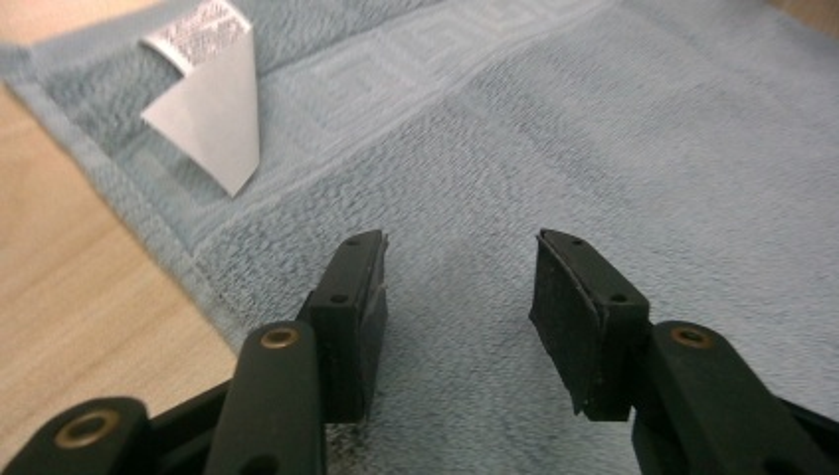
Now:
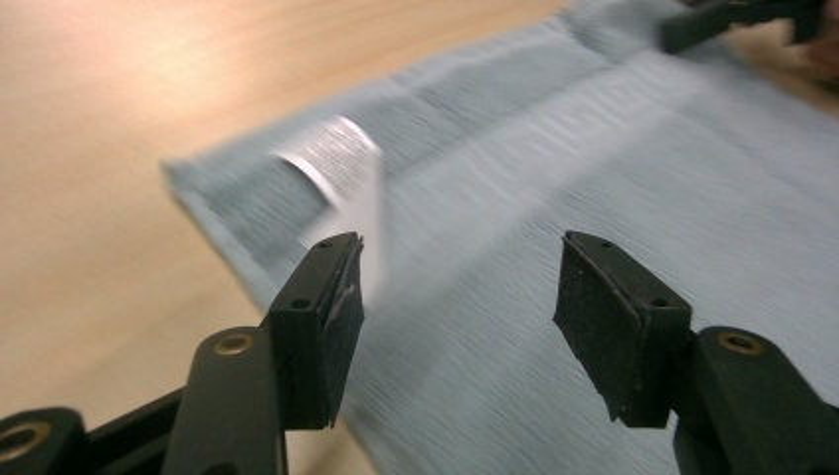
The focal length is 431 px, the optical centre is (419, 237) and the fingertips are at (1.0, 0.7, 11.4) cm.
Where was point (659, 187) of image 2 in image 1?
[589, 74]
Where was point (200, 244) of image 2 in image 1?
[36, 134]
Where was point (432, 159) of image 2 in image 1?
[330, 48]
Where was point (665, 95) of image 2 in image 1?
out of view
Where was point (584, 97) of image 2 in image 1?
out of view
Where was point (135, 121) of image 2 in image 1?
out of view
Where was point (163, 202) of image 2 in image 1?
out of view
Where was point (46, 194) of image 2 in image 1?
out of view
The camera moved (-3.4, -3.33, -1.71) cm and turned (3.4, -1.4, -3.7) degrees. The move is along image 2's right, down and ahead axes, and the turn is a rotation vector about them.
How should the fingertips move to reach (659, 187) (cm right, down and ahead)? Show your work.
Same point in image 1: (589, 74)
Lens distortion: small
With the camera's turn undone = (589, 74) rotated by (-3.4, 1.4, 3.7) degrees = (607, 113)
Disparity in y = 113 − 187 = -74 px
Pixels from centre = 113 − 237 = -124 px
Depth = (focal length × move down − pixels from centre × move ahead) ÷ disparity = (431 × (-3.33) − (-124) × (-1.71)) ÷ (-74) = (-1435.23 − 212.04) ÷ (-74) = -1647.27 ÷ (-74) = 22.3 cm
Right of the camera = (x − centre x) × depth ÷ focal length = (659 − 419) × 22.3 ÷ 431 = 12.4 cm
Down from the camera = (y − centre y) × depth ÷ focal length = (187 − 237) × 22.3 ÷ 431 = -2.6 cm
Offset = (right, down, depth) − fingertips = (12.4, -2.6, 22.3) − (1.0, 0.7, 11.4) = (11.4, -3.3, 10.9) cm
If I closed now, would that point be between the fingertips? no
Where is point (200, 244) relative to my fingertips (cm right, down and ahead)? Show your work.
Same point in image 1: (36, 134)
Lens distortion: small
With the camera's turn undone = (36, 134) rotated by (-3.4, 1.4, 3.7) degrees = (66, 139)
Disparity in x = 66 − 200 = -134 px
Pixels from centre = 66 − 419 = -353 px
Depth = (focal length × move right − pixels from centre × move ahead) ÷ disparity = (431 × (-3.4) − (-353) × (-1.71)) ÷ (-134) = (-1465.4 − 603.63) ÷ (-134) = -2069.03 ÷ (-134) = 15.4 cm
Right of the camera = (x − centre x) × depth ÷ focal length = (200 − 419) × 15.4 ÷ 431 = -7.8 cm
Down from the camera = (y − centre y) × depth ÷ focal length = (244 − 237) × 15.4 ÷ 431 = 0.3 cm
Offset = (right, down, depth) − fingertips = (-7.8, 0.3, 15.4) − (1.0, 0.7, 11.4) = (-8.8, -0.4, 4.0) cm
If I closed now, would that point be between the fingertips? no
